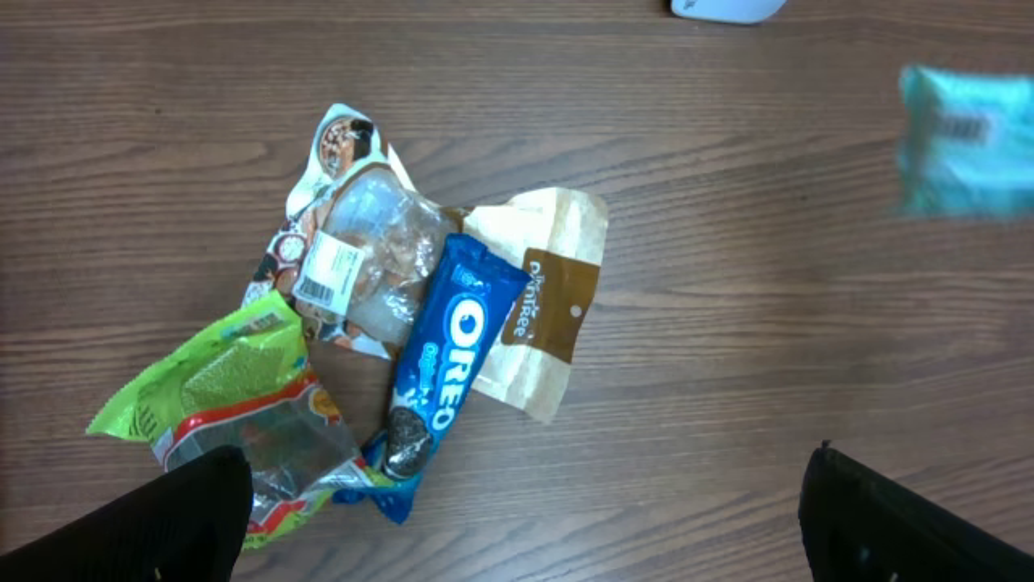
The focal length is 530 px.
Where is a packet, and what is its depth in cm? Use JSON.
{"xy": [966, 146], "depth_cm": 45.9}
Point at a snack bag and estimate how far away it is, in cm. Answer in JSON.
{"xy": [231, 393], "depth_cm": 30.9}
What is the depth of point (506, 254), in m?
0.339
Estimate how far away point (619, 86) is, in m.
0.412
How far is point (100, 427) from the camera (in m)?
0.305
